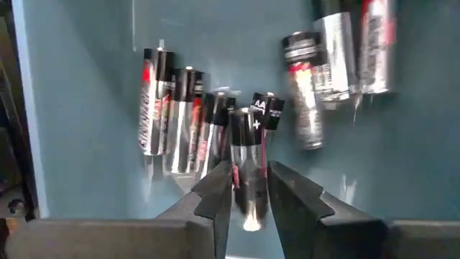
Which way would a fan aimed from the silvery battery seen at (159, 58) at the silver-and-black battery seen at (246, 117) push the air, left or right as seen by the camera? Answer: right
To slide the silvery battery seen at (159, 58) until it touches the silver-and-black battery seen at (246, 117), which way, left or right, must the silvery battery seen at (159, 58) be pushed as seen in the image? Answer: right
